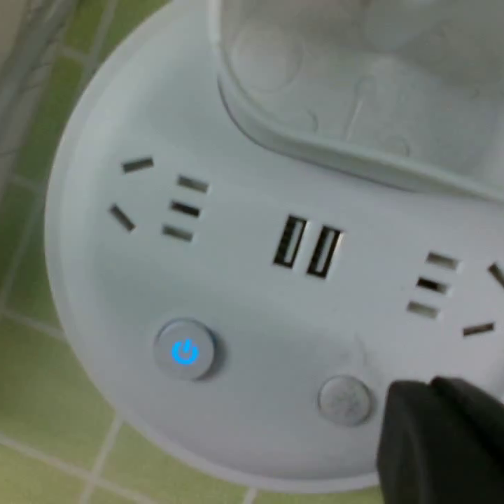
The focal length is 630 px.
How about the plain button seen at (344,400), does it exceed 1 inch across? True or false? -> false
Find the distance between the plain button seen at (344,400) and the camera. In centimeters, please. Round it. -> about 16 centimeters
